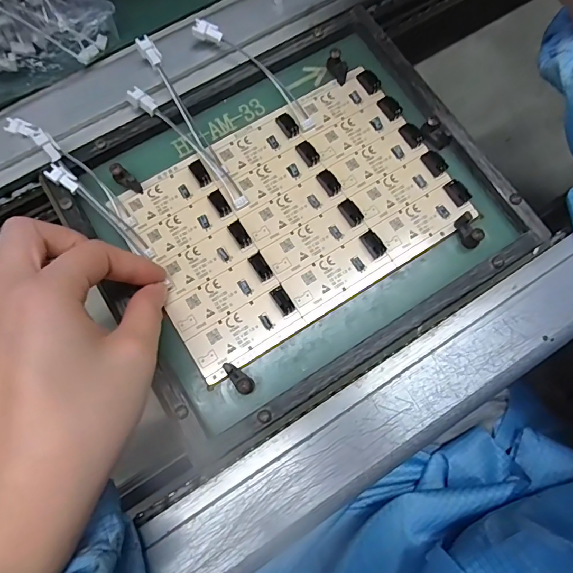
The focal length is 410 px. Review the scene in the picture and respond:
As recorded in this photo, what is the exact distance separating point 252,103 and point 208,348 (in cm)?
16.3

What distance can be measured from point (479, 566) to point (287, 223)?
0.812ft

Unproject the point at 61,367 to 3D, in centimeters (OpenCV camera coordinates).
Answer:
(-8.6, 3.1, 15.8)

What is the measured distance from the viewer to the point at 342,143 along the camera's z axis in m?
0.270

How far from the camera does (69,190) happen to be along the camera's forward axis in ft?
0.803

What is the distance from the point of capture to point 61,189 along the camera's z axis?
24.5 cm

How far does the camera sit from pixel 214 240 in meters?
0.252

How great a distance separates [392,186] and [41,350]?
0.212 m

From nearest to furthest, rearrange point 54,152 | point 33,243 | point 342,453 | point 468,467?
1. point 33,243
2. point 342,453
3. point 54,152
4. point 468,467

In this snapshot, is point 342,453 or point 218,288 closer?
point 342,453

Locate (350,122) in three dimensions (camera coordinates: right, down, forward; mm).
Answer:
(42, -108, 274)

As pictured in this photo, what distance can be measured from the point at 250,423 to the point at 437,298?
0.125 m

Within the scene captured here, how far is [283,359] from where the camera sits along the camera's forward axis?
236 mm

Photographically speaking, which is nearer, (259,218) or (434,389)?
(434,389)

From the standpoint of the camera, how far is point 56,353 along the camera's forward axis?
0.521 feet

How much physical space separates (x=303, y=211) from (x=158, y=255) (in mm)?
92

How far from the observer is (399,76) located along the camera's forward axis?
0.276m

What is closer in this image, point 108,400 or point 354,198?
point 108,400

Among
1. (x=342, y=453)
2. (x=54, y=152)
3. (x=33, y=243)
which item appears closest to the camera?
(x=33, y=243)

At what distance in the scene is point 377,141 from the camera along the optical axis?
0.889ft

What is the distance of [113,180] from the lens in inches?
10.07

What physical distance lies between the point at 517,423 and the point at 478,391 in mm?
246

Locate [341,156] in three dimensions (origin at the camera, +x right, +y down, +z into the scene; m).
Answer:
(0.036, -0.084, 0.267)
